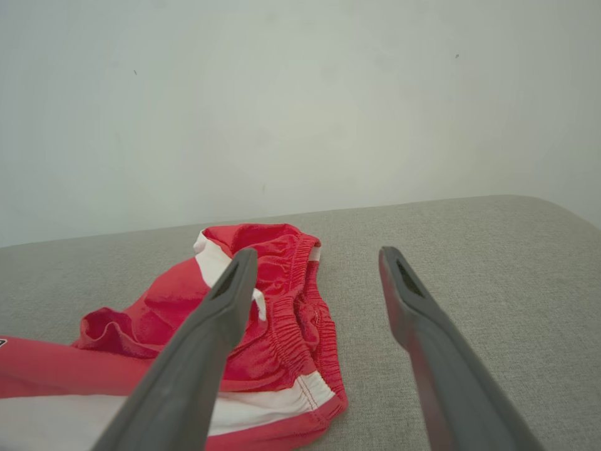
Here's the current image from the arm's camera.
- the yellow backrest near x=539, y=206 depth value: not in the image
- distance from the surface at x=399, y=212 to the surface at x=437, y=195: 0.228 m
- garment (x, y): x=163, y=311
